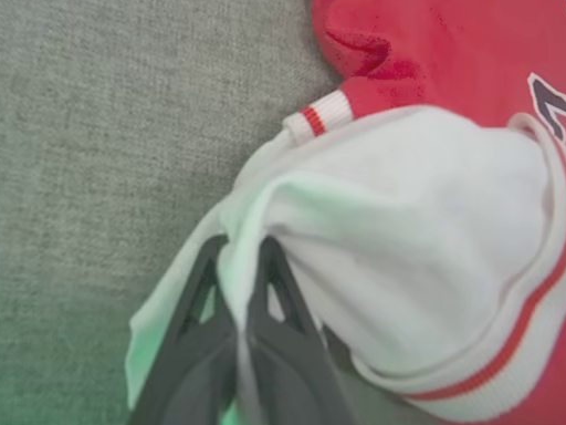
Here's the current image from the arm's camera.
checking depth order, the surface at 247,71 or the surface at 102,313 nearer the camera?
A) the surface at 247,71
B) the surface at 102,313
B
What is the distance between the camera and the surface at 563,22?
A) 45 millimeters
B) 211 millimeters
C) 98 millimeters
B
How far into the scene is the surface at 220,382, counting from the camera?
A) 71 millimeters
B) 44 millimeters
A
